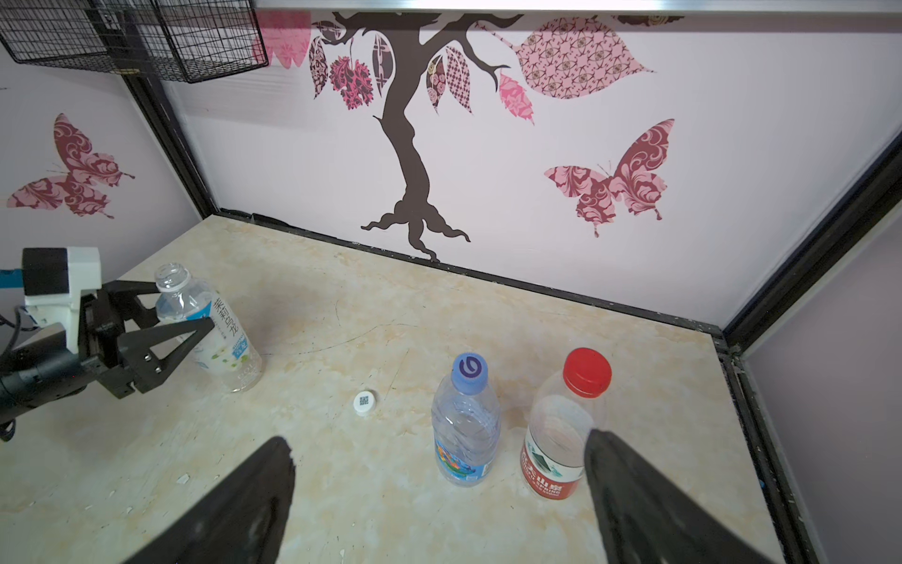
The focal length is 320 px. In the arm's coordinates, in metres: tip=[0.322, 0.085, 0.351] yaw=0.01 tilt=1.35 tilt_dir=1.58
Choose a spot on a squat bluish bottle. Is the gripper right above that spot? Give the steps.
Squat bluish bottle: at (466, 439)
Going straight down, the gripper lands: below the image
Error right in the image ≈ 0.022 m
Error up in the image ≈ 0.094 m
Image right, in the arm's axes = (cos(yaw), sin(yaw)) = (cos(0.01), sin(0.01)) = (1.000, 0.010)
Image up, in the arm's axes = (-sin(yaw), cos(yaw)) = (-0.010, 1.000)
Move = error right × image right + error up × image up = 0.022 × (1.000, 0.010) + 0.094 × (-0.010, 1.000) = (0.021, 0.094) m
Goal = tip + move = (0.322, 0.085) + (0.021, 0.094) = (0.343, 0.179) m
Distance to move = √(0.021² + 0.094²) = 0.096 m
Lined up (within 0.02 m)? 0.096 ≥ 0.02, so no
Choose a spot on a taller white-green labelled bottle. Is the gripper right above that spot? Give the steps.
Taller white-green labelled bottle: at (215, 331)
Going straight down, the gripper lands: below the image
Error right in the image ≈ -0.283 m
Error up in the image ≈ 0.216 m
Image right, in the arm's axes = (cos(yaw), sin(yaw)) = (cos(0.01), sin(0.01)) = (1.000, 0.010)
Image up, in the arm's axes = (-sin(yaw), cos(yaw)) = (-0.010, 1.000)
Move = error right × image right + error up × image up = -0.283 × (1.000, 0.010) + 0.216 × (-0.010, 1.000) = (-0.285, 0.213) m
Goal = tip + move = (0.322, 0.085) + (-0.285, 0.213) = (0.037, 0.298) m
Distance to move = √((-0.285)² + 0.213²) = 0.356 m
Lined up (within 0.02 m)? 0.356 ≥ 0.02, so no
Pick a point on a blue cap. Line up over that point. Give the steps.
Blue cap: at (470, 367)
Going straight down, the gripper lands: below the image
Error right in the image ≈ 0.024 m
Error up in the image ≈ 0.121 m
Image right, in the arm's axes = (cos(yaw), sin(yaw)) = (cos(0.01), sin(0.01)) = (1.000, 0.010)
Image up, in the arm's axes = (-sin(yaw), cos(yaw)) = (-0.010, 1.000)
Move = error right × image right + error up × image up = 0.024 × (1.000, 0.010) + 0.121 × (-0.010, 1.000) = (0.023, 0.121) m
Goal = tip + move = (0.322, 0.085) + (0.023, 0.121) = (0.345, 0.206) m
Distance to move = √(0.023² + 0.121²) = 0.123 m
Already lined up (within 0.02 m)? 0.123 ≥ 0.02, so no
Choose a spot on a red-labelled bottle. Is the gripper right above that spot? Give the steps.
Red-labelled bottle: at (555, 459)
Going straight down, the gripper lands: below the image
Error right in the image ≈ 0.101 m
Error up in the image ≈ 0.078 m
Image right, in the arm's axes = (cos(yaw), sin(yaw)) = (cos(0.01), sin(0.01)) = (1.000, 0.010)
Image up, in the arm's axes = (-sin(yaw), cos(yaw)) = (-0.010, 1.000)
Move = error right × image right + error up × image up = 0.101 × (1.000, 0.010) + 0.078 × (-0.010, 1.000) = (0.100, 0.079) m
Goal = tip + move = (0.322, 0.085) + (0.100, 0.079) = (0.422, 0.164) m
Distance to move = √(0.100² + 0.079²) = 0.127 m
Lined up (within 0.02 m)? 0.127 ≥ 0.02, so no
